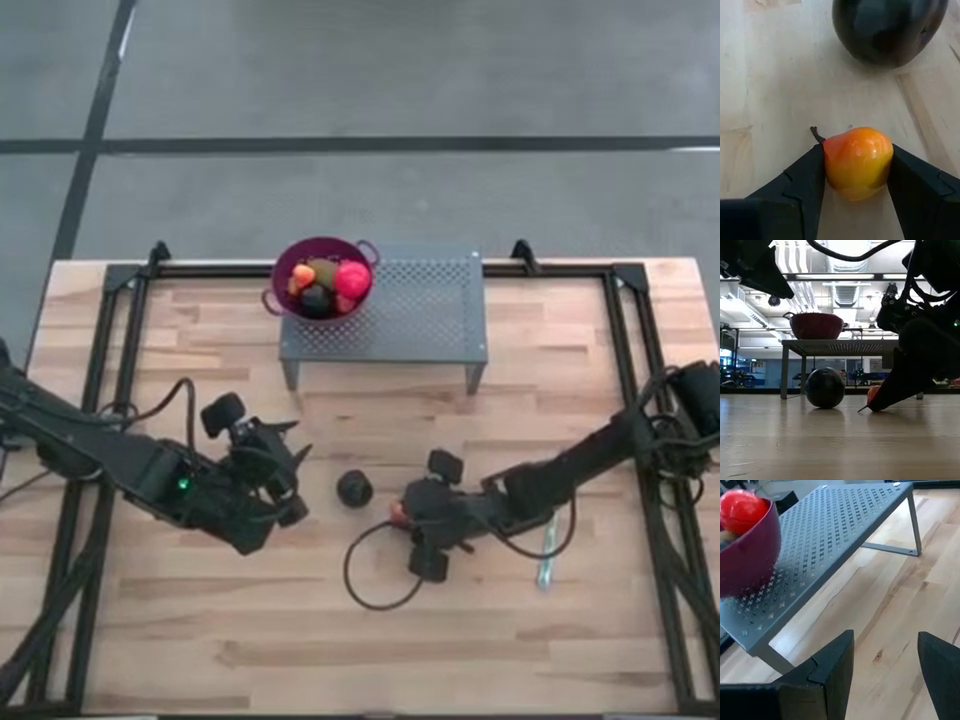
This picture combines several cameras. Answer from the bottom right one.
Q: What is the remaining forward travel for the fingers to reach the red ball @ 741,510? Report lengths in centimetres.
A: 15.8 centimetres
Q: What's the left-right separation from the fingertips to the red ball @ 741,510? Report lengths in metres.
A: left: 0.148 metres
